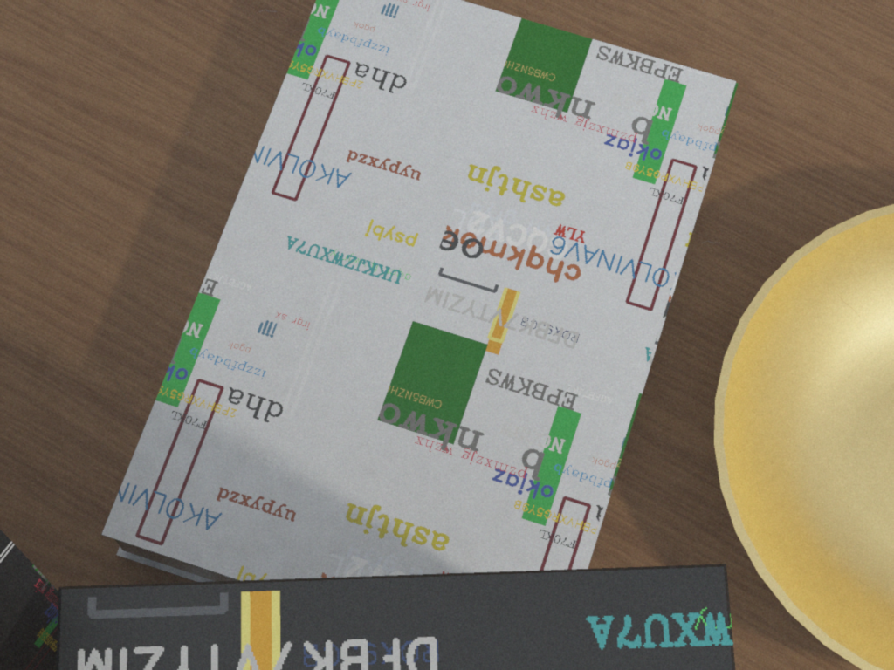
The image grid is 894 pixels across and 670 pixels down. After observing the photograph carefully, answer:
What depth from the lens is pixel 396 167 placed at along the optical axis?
64.4 centimetres

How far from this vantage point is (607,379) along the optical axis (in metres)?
0.619

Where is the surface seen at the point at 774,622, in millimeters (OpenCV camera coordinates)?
(109, 96, 624)

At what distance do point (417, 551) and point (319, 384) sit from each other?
0.065m

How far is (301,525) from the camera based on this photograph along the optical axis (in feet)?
1.976

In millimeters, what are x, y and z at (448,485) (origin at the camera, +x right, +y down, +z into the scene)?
(0, 49, 607)

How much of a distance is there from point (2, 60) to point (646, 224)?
247 millimetres

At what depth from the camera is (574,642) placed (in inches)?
16.49

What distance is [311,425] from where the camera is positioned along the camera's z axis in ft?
2.013

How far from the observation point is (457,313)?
62.7 centimetres

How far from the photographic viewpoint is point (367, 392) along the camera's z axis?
2.026ft

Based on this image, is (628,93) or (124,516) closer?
(124,516)

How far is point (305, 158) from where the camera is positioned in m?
0.645

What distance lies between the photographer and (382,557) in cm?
59.9

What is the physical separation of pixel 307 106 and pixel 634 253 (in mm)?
125

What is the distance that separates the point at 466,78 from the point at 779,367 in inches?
5.83

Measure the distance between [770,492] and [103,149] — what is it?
268mm

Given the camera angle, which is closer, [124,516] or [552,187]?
[124,516]

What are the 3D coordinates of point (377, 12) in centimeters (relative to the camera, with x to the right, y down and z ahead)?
(-2.5, -11.5, 66.5)

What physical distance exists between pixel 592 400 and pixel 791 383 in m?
0.073
